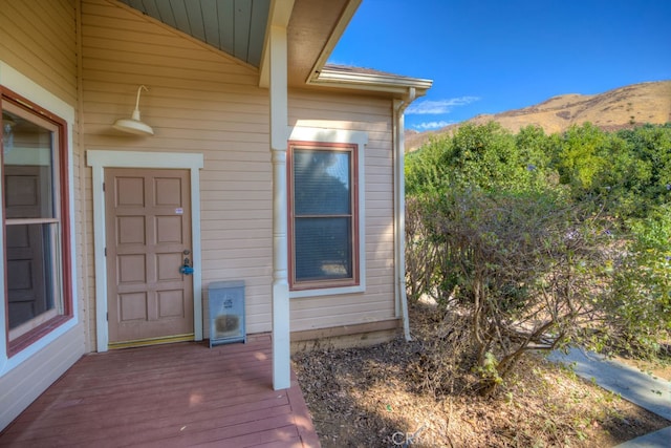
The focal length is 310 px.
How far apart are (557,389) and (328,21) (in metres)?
3.64

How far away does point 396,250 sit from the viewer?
3.94 metres

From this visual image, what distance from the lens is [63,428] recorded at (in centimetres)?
197

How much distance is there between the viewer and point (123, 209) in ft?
10.1

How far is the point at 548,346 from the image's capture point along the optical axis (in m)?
2.35

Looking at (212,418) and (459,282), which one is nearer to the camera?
(212,418)

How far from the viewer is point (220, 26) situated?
9.37 feet

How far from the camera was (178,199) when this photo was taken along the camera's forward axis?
3215 millimetres

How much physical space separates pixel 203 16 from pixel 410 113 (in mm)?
36340

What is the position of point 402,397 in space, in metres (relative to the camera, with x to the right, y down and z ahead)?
(0.59, 1.54, 2.74)

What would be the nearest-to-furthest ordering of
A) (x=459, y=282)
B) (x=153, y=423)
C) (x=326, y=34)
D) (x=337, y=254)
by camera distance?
1. (x=153, y=423)
2. (x=326, y=34)
3. (x=459, y=282)
4. (x=337, y=254)

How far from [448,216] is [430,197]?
112cm

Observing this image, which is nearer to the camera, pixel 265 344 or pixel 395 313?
pixel 265 344

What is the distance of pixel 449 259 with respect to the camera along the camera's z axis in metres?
3.08

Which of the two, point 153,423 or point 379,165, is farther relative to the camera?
point 379,165

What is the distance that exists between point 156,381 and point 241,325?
901mm

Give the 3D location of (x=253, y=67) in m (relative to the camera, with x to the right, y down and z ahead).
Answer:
(-0.91, -1.73, 3.41)

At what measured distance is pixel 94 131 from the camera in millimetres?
2996

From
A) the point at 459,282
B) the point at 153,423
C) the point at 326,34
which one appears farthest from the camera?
the point at 459,282

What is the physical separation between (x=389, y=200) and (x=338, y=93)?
144 centimetres

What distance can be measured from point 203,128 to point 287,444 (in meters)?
2.96

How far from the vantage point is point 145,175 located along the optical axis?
10.2 feet

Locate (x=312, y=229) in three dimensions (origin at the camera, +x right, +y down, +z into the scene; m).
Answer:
(-0.27, 0.06, 3.65)
